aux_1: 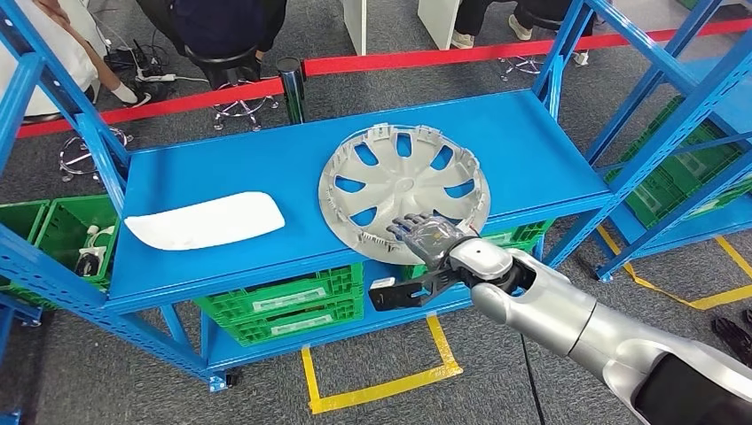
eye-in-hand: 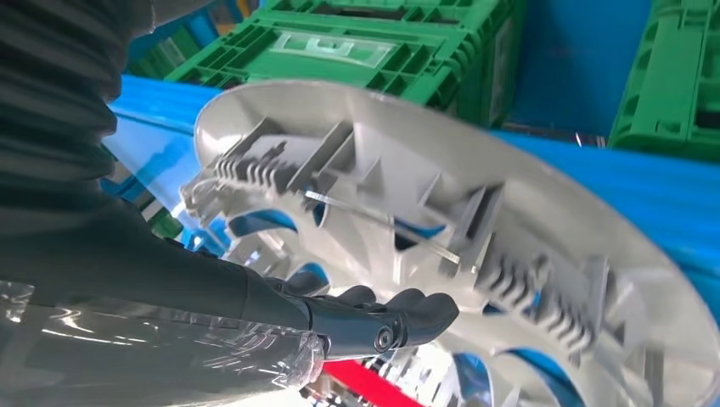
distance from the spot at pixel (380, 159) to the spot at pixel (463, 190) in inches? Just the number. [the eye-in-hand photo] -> 1.6
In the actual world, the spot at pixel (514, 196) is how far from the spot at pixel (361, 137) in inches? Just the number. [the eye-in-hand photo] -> 3.0
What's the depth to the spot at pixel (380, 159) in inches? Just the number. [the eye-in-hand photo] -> 7.0
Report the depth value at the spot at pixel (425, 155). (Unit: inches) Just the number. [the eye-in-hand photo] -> 6.8
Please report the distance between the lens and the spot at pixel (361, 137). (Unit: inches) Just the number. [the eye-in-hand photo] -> 7.1
